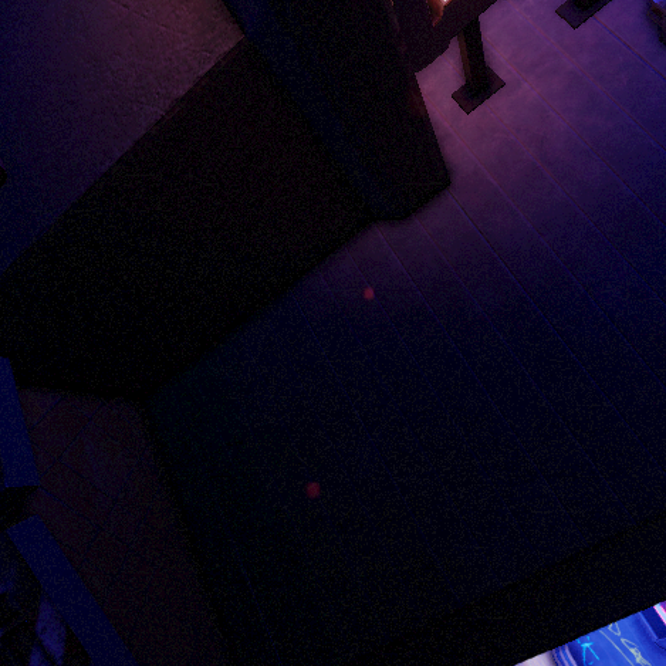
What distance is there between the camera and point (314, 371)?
6242 millimetres

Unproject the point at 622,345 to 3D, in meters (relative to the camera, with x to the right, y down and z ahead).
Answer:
(3.10, 0.17, 4.77)

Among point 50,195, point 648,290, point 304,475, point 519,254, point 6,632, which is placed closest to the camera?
point 6,632

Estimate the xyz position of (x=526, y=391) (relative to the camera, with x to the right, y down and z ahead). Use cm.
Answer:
(220, 69, 505)

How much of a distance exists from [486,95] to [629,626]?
2480 cm

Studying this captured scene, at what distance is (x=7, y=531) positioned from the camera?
12.1ft

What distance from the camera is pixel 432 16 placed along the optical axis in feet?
16.3

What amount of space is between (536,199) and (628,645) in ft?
79.8

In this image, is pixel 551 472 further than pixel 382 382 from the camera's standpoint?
No

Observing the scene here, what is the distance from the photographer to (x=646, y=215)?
5010mm

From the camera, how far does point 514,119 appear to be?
19.5ft

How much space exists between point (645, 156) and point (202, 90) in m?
4.69

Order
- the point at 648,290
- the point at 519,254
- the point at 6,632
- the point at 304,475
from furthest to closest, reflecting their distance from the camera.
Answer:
the point at 304,475
the point at 519,254
the point at 648,290
the point at 6,632

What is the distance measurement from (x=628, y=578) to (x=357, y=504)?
306cm

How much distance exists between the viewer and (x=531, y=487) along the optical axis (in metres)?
4.76

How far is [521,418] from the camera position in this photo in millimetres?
4988

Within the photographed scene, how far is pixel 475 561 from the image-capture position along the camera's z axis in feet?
15.7

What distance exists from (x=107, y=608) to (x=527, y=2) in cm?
897

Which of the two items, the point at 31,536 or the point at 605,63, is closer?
the point at 31,536

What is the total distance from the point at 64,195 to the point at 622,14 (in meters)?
6.52

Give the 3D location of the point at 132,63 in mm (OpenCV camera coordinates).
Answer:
(-1763, -2350, 4360)

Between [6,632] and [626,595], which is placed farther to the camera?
[626,595]

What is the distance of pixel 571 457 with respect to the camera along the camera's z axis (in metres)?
4.68
